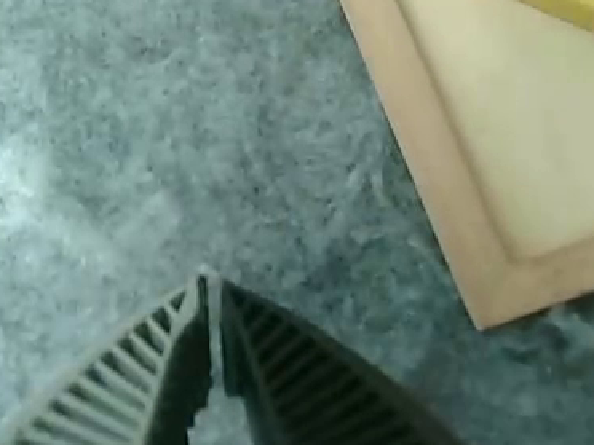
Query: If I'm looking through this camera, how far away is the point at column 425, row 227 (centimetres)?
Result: I'd estimate 15.0 cm.
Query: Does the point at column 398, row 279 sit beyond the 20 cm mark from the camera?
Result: No.
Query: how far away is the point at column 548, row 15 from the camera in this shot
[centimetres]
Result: Estimated at 15.4 cm.
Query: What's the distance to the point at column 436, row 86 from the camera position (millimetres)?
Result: Roughly 154 mm.
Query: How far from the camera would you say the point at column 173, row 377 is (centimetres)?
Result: Approximately 10.0 cm.
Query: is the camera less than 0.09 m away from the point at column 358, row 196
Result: No.
